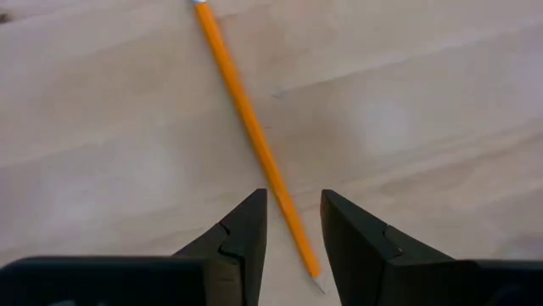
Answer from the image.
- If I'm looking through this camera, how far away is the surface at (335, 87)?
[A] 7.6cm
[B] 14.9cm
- B
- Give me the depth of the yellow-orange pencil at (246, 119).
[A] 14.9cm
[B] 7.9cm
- A
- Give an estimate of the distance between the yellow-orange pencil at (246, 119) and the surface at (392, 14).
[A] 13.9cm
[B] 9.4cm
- B
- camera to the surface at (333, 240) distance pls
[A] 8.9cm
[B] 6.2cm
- A
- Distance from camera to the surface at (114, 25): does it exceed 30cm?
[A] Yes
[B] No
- B
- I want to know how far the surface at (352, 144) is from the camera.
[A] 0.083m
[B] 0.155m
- B
